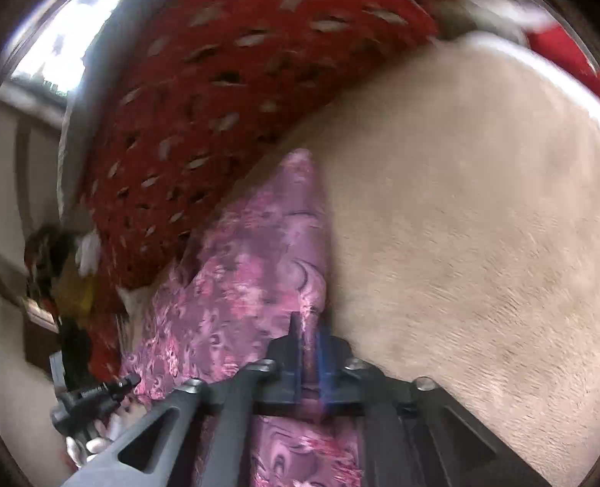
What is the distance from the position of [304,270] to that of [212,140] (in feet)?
0.932

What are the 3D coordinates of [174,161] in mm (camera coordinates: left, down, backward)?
(208, -138, -337)

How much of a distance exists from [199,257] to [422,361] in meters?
0.272

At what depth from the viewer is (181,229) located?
457 mm

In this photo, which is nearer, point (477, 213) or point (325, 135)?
point (477, 213)

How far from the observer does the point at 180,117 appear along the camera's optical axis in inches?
11.05

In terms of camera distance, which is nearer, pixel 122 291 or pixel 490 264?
pixel 490 264

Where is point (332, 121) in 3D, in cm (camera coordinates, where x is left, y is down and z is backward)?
(-3.5, -13.2, -23.0)

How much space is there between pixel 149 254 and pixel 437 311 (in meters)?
0.601

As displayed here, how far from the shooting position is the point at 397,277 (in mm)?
116

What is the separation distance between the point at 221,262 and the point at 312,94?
0.822 feet

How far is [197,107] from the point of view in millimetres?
274

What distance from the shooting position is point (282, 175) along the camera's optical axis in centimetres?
20.2

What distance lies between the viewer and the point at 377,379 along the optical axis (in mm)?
71

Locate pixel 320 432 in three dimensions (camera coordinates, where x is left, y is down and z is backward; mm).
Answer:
(-10, 98, -94)

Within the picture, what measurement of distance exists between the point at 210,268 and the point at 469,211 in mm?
246

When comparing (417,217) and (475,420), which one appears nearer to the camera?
(475,420)

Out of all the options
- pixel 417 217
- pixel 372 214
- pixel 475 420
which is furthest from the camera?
pixel 372 214

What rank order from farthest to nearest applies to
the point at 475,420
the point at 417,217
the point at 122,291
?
the point at 122,291, the point at 417,217, the point at 475,420

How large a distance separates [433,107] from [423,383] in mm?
181

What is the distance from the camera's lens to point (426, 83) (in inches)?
6.06

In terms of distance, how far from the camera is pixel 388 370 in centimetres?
9.7

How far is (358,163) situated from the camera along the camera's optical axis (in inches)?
6.75
